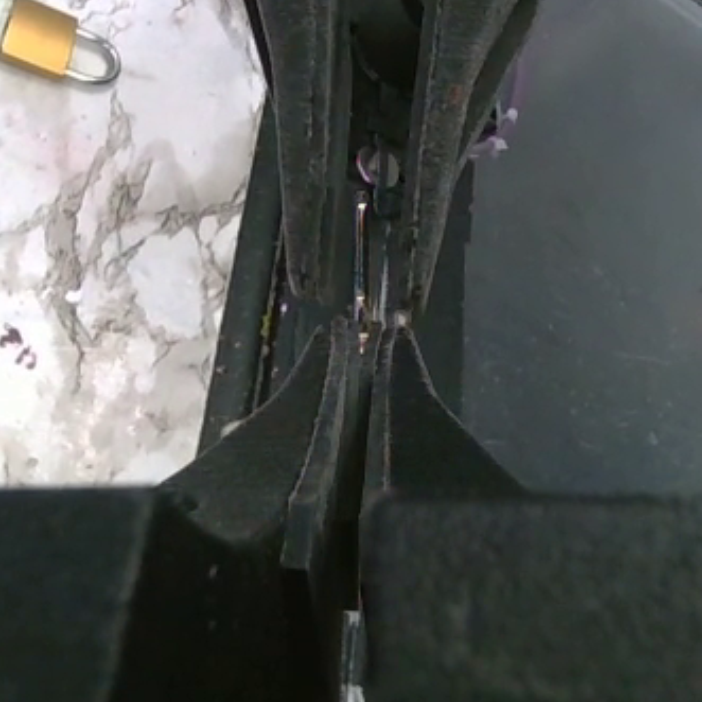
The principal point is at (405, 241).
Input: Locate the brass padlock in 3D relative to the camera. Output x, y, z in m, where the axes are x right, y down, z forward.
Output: (-0.179, -0.102, 0.408)
